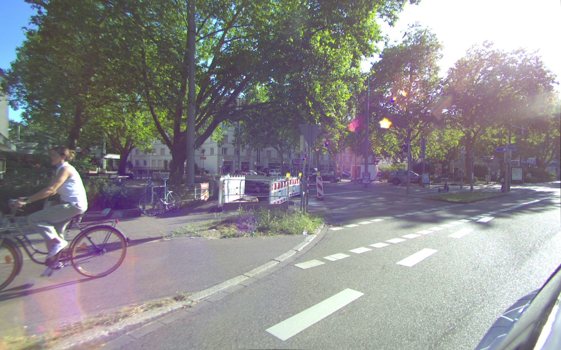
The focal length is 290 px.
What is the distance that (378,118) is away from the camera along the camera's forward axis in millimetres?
38877

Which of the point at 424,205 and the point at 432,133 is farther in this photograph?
the point at 432,133

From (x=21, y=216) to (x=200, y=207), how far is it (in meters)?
6.86

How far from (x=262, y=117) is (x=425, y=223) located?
21.1 meters

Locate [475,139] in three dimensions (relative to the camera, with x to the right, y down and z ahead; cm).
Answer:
(2975, -461, 4333)

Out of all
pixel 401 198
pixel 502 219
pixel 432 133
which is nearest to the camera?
pixel 502 219

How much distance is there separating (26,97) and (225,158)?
49121mm

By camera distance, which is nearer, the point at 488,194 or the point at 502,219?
the point at 502,219

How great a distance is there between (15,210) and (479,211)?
12649 millimetres

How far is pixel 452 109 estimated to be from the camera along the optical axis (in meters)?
36.7

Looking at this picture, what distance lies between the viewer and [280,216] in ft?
27.2

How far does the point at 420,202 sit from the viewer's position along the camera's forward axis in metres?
13.7

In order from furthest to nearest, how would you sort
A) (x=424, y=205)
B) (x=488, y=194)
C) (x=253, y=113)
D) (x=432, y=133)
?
(x=432, y=133) → (x=253, y=113) → (x=488, y=194) → (x=424, y=205)

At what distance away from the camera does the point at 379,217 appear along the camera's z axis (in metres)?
9.41

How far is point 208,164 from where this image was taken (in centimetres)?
7301

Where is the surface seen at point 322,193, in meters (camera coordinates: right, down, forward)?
(2.91, 1.37, 18.66)

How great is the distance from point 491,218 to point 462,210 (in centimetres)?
176

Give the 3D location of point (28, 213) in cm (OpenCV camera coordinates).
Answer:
(-297, 48, 347)

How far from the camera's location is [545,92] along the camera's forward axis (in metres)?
36.4

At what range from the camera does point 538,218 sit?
9175 mm

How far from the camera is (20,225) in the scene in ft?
11.2

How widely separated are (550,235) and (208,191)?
12.1m

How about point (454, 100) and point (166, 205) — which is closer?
point (166, 205)
